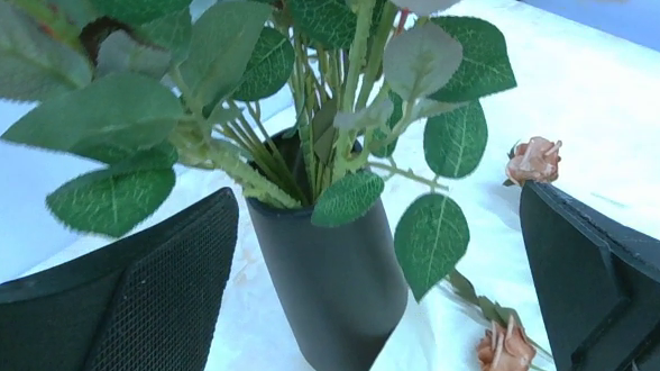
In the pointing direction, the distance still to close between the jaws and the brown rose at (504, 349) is 0.028 m.
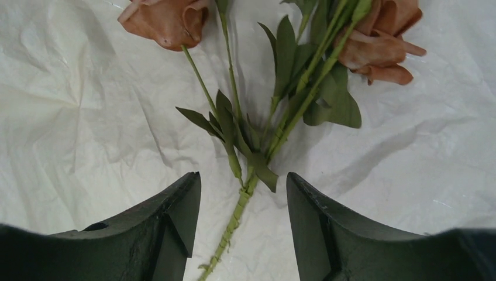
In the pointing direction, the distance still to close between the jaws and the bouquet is 0.033 m.
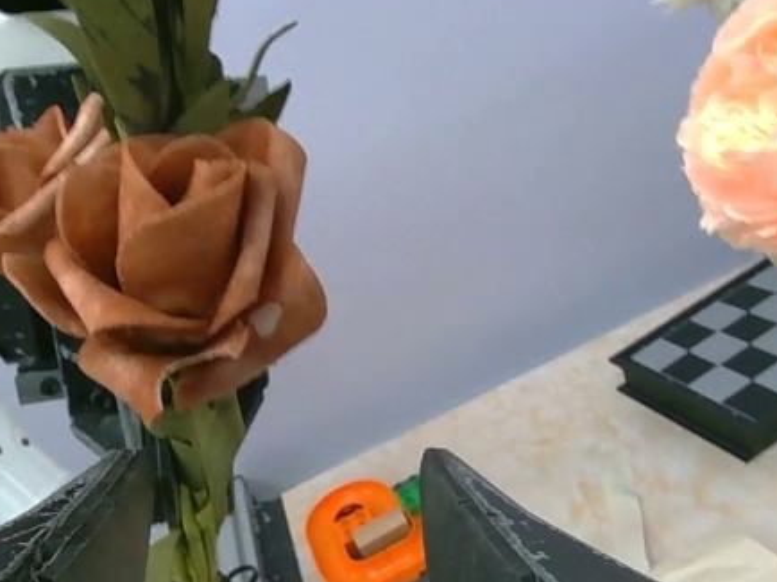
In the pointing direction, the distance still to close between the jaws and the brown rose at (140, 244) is 0.010 m.
